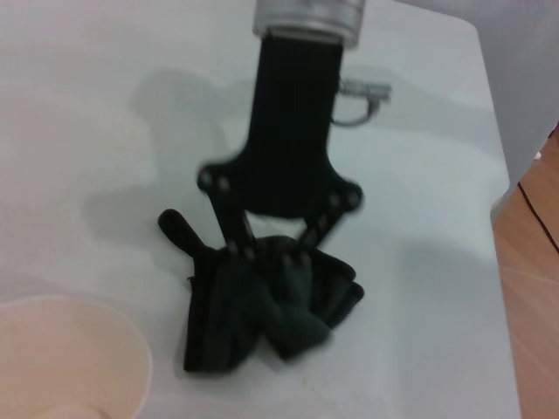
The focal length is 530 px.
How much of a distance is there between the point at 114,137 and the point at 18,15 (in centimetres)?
21.7

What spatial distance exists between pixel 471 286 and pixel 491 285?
0.017 m

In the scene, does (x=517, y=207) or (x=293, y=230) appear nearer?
(x=293, y=230)

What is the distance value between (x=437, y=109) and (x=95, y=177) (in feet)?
1.180

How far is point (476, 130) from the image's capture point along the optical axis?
0.548 m

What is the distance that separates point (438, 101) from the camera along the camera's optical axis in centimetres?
57.8

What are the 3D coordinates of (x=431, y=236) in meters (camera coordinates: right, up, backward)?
(0.122, -0.020, -0.415)

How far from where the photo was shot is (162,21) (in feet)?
1.933

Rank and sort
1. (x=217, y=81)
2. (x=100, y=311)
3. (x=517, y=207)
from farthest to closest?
(x=517, y=207) → (x=217, y=81) → (x=100, y=311)

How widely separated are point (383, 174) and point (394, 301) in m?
0.141

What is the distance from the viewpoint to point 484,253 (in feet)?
1.352

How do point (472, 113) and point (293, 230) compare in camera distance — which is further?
point (472, 113)

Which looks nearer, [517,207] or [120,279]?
[120,279]

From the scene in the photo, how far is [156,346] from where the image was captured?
30.0 cm

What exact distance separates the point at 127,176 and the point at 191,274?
102 millimetres

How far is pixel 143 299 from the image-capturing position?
32.0 cm

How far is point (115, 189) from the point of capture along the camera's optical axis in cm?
38.4

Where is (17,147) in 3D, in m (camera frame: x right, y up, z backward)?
(-0.188, 0.047, -0.395)

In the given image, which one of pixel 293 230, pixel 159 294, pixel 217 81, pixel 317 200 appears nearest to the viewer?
pixel 317 200

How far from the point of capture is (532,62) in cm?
81.8

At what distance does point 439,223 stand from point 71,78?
0.340 metres

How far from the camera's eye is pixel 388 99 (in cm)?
52.6

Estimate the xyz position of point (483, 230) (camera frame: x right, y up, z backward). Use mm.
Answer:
(170, -15, -433)
